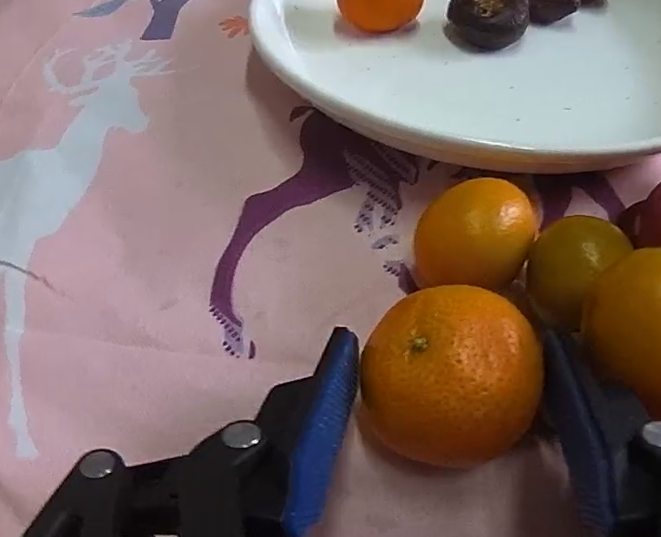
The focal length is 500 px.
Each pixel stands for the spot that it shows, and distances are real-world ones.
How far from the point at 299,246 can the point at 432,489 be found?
0.305 feet

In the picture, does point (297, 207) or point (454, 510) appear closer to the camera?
point (454, 510)

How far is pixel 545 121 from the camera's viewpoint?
0.19m

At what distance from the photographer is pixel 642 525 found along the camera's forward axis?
0.188 ft

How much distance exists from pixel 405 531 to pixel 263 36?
0.624 ft

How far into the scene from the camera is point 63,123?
22.7cm

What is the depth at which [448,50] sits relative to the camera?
0.751 ft

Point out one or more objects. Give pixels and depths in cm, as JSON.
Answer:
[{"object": "plate", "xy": [617, 106], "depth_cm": 19.6}, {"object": "worktop", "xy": [91, 252], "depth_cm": 18.1}]

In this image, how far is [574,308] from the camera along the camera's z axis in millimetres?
124

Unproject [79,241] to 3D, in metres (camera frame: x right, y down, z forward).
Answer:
(-0.103, -0.008, 0.185)

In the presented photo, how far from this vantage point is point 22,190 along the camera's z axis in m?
0.20

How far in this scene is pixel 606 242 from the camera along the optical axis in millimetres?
124

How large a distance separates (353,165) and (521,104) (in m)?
0.08

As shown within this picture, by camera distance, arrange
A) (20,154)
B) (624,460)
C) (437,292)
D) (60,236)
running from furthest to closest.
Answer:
(20,154)
(60,236)
(437,292)
(624,460)

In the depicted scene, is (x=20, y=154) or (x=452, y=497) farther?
(x=20, y=154)

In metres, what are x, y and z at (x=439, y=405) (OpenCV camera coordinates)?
(0.023, 0.030, 0.104)

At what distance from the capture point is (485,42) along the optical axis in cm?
22.1
